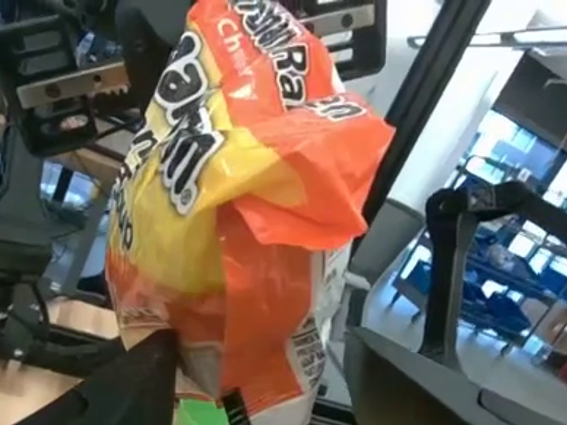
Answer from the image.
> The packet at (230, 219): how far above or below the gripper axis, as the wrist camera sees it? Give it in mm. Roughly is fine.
A correction of 35 millimeters up.
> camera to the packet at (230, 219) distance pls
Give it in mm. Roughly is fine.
The camera is 81 millimeters from the packet at (230, 219).
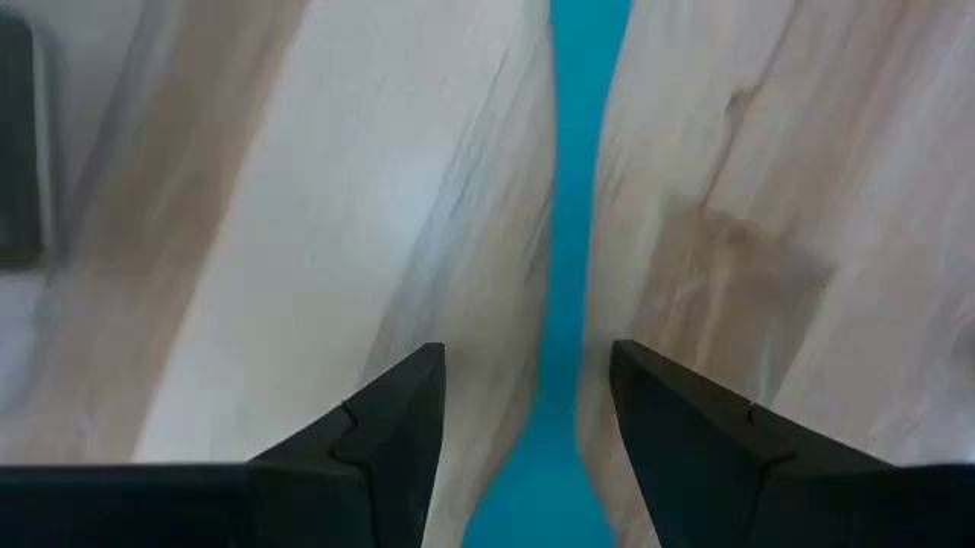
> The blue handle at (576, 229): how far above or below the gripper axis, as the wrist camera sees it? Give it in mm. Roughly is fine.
A correction of 28 millimeters up.
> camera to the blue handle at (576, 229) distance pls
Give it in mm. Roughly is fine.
The camera is 109 millimeters from the blue handle at (576, 229).
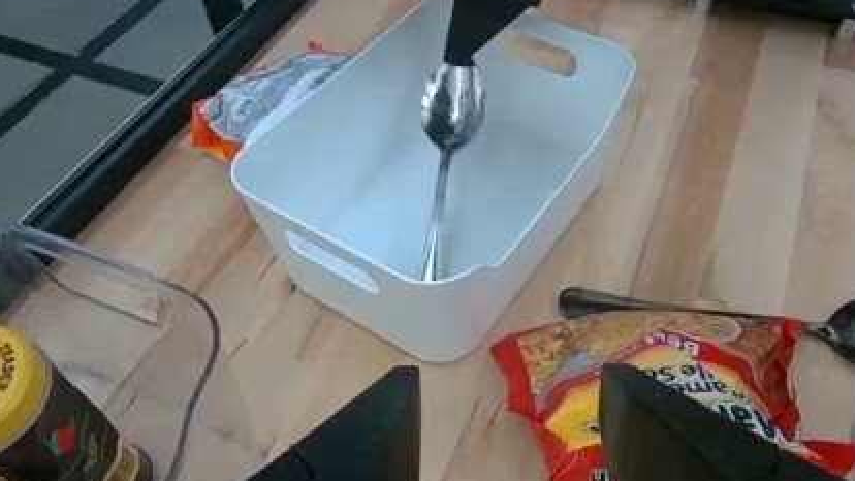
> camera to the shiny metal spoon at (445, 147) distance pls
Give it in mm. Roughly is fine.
The camera is 391 millimeters from the shiny metal spoon at (445, 147).
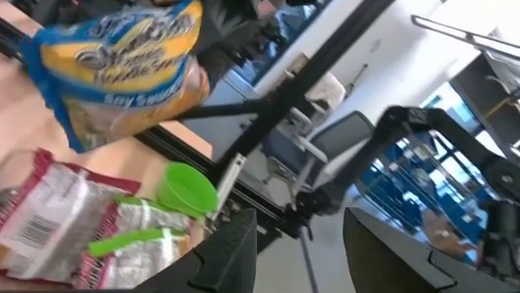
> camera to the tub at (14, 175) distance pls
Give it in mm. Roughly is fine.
The camera is 406 millimeters from the tub at (14, 175).
